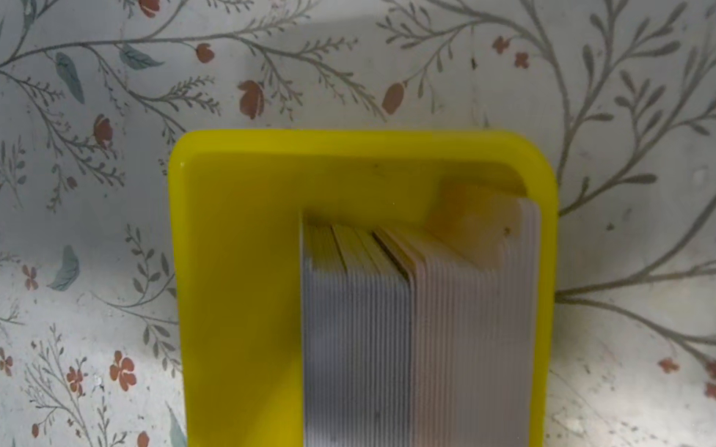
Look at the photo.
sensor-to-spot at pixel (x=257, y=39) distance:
6.5 inches
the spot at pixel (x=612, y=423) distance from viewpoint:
4.6 inches
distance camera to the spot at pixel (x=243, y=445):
5.7 inches
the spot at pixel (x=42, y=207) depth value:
9.5 inches
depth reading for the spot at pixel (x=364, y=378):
4.0 inches
